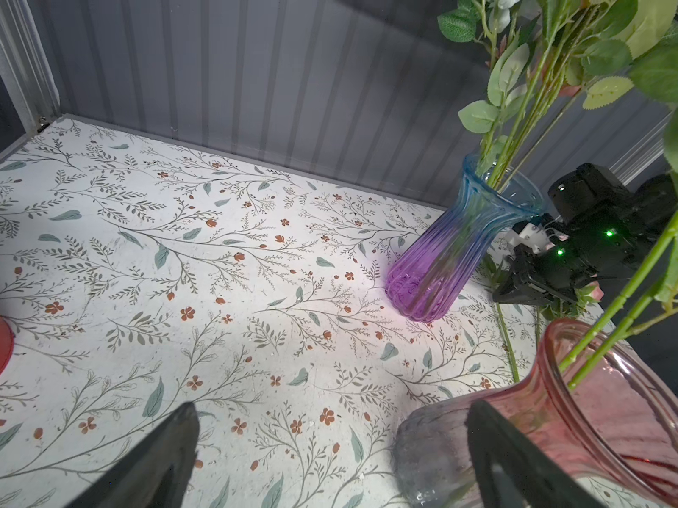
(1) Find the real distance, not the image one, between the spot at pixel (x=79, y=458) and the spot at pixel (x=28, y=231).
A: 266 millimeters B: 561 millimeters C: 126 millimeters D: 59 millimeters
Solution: A
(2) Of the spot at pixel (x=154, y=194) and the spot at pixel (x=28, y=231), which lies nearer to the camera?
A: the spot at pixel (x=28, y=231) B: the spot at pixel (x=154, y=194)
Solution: A
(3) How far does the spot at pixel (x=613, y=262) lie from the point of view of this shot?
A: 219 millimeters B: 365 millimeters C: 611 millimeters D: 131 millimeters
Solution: B
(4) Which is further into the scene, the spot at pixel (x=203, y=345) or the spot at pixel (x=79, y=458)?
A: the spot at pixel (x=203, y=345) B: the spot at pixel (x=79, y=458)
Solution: A
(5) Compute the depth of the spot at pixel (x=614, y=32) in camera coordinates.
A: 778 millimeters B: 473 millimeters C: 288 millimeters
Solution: C
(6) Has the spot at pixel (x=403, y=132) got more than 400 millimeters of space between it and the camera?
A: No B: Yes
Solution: B
